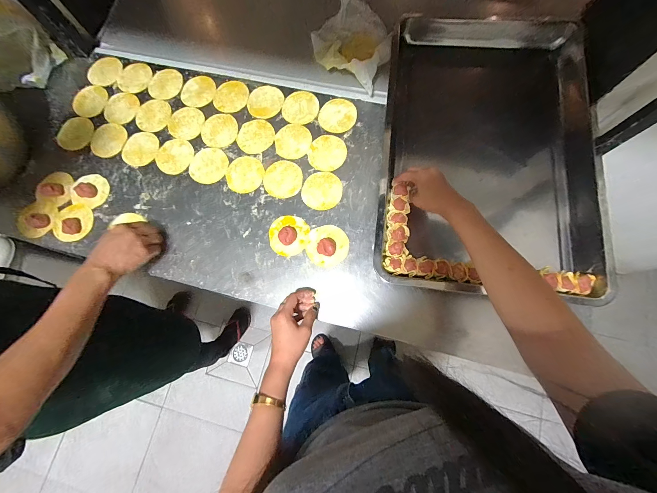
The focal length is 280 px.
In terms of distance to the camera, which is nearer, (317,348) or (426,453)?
(426,453)

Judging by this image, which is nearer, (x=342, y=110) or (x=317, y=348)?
(x=342, y=110)

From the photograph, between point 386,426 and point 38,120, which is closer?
point 386,426

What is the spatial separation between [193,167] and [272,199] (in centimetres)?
19.0

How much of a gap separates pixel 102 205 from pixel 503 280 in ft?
2.48

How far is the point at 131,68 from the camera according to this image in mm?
669

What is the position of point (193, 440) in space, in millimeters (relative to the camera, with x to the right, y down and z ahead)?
(-606, 870, 1247)

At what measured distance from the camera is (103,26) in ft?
2.37

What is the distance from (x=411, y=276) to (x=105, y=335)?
754mm

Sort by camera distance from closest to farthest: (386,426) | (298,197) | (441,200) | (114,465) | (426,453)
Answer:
(426,453) < (386,426) < (441,200) < (298,197) < (114,465)

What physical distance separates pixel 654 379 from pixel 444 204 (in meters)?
1.87

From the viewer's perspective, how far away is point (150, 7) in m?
0.74

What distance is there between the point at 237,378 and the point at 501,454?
4.345 ft

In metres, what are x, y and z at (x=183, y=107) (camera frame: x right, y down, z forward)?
(-0.331, -0.319, 0.636)

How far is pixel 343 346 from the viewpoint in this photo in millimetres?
1277

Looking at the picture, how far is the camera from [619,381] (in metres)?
0.25

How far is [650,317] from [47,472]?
110.89 inches

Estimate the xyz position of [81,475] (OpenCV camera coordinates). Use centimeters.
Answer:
(-106.7, 99.0, 119.8)

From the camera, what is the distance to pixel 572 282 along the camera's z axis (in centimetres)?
47.0

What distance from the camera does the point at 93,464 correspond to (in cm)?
120.5

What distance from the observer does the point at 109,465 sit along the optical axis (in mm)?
1202

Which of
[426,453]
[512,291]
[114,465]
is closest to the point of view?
[426,453]

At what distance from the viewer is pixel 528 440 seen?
184 millimetres
